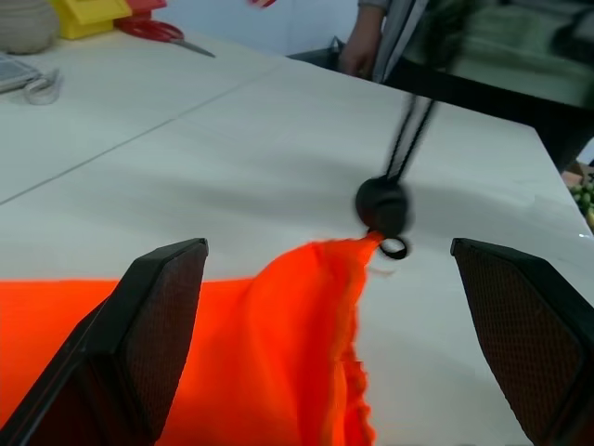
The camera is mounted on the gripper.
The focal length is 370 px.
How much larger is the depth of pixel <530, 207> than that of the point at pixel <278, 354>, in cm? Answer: By about 21.7 centimeters.
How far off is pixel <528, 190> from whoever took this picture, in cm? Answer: About 37.7 centimeters.
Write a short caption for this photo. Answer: Bright orange fabric on a white table
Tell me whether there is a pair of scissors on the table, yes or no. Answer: Yes, at the back left.
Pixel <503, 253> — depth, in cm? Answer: It's roughly 8.2 centimeters from the lens.
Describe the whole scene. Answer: A bright orange piece of fabric lies on a white tabletop between two dark gripper fingers, with a round black object on dark cords near its raised corner. Red-handled scissors and a yellow object sit toward the back of the table. Part of a person is visible in the background.
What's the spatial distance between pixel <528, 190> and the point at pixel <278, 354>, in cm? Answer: 36.3 centimeters
